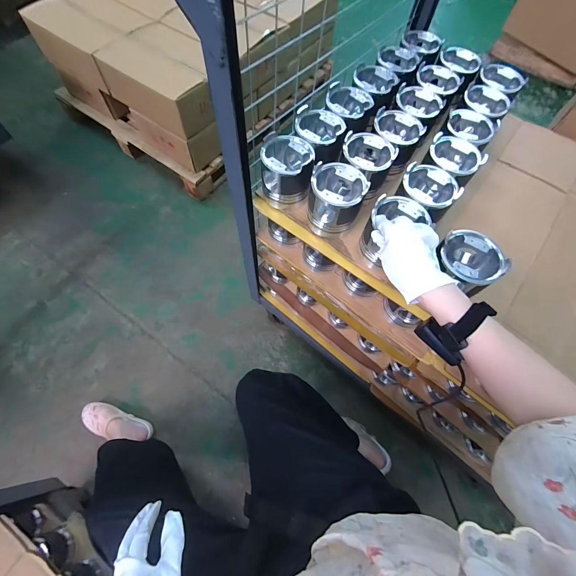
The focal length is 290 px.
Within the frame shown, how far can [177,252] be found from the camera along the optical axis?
1321 mm

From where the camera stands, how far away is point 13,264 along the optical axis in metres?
1.25

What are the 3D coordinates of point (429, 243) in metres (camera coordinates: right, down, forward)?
(0.207, -0.064, 0.428)

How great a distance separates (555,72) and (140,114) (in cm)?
253.8

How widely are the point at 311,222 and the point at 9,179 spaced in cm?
154.7

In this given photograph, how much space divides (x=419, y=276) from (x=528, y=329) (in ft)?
0.92

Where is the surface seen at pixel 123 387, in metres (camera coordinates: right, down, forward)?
(-0.593, 0.358, 1.054)

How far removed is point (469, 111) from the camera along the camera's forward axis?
2.050 ft

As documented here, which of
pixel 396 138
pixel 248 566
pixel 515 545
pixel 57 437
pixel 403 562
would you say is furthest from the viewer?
pixel 57 437

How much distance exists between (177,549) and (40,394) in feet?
3.30

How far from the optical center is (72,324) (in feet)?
3.82

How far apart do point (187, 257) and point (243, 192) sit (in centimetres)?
84.2

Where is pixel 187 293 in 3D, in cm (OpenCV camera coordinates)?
(-42.8, 2.3, 124.9)

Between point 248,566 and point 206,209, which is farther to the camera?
point 206,209

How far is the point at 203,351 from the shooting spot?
113.2cm

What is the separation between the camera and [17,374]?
1050mm

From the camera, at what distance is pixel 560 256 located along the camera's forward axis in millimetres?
587

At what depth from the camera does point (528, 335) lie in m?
0.52

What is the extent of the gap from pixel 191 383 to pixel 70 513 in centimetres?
44.5

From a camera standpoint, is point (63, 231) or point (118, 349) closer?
point (118, 349)

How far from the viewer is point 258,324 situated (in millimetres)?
1161

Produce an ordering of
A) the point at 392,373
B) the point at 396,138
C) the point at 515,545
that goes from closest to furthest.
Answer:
1. the point at 515,545
2. the point at 396,138
3. the point at 392,373
